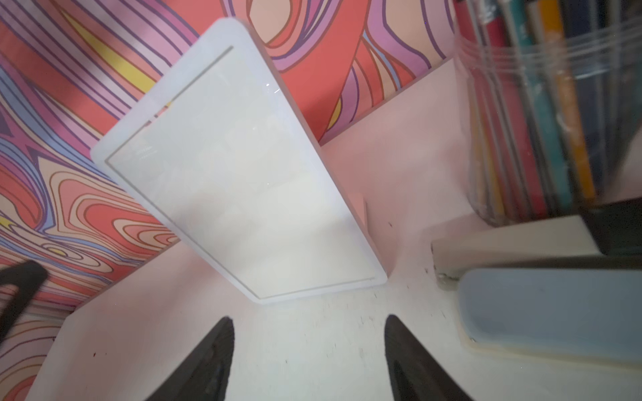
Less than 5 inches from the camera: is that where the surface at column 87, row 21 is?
no
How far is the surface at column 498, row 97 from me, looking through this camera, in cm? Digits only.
10.7
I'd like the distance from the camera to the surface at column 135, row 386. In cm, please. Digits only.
34.2
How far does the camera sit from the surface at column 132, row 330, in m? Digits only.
0.423
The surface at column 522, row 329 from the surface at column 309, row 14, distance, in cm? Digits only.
35.7
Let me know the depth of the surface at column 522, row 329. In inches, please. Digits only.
4.5
